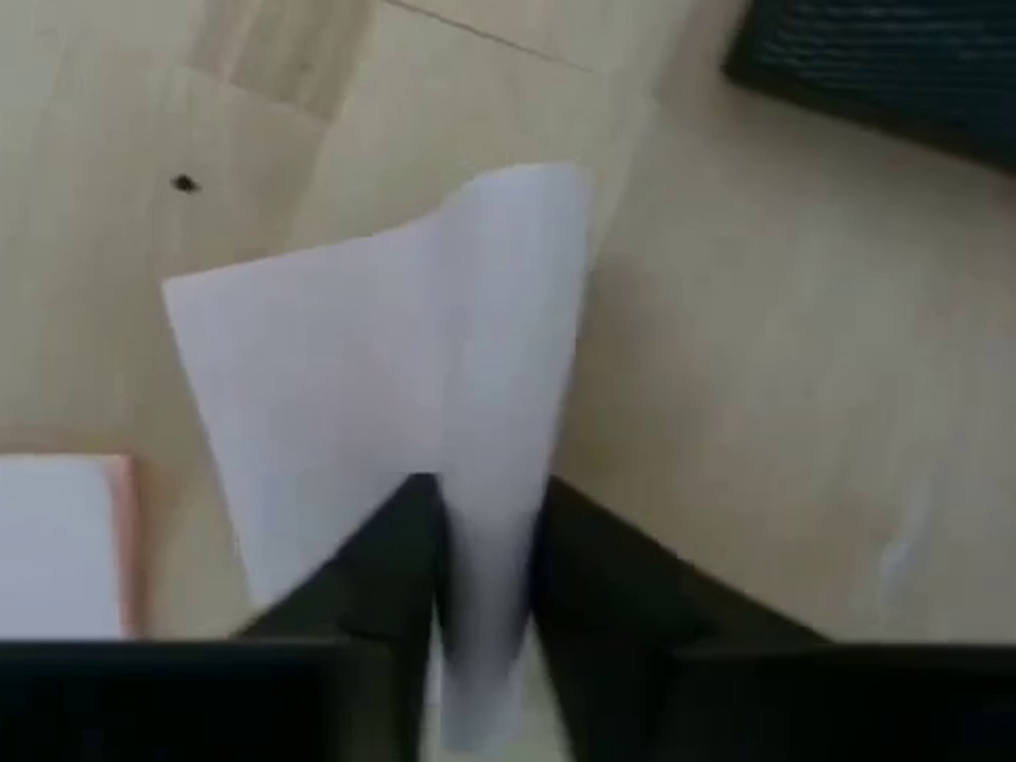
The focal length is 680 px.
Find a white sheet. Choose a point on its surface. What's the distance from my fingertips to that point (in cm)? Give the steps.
Where the fingertips would meet: pixel (477, 500), depth ~ 10.9 cm
White sheet: pixel (375, 348), depth ~ 10.9 cm
Forward = object depth - fingertip depth = 10.9 - 10.9 = 0.0 cm
Right of the fingertips ~ -1.6 cm
Down from the fingertips ~ -2.4 cm
Distance = sqrt(forward**2 + right**2 + down**2) = sqrt(0.0**2 + (-1.6)**2 + (-2.4)**2) = 2.9 cm
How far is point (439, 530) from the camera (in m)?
0.087
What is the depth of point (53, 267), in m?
0.118
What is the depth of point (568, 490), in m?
0.092
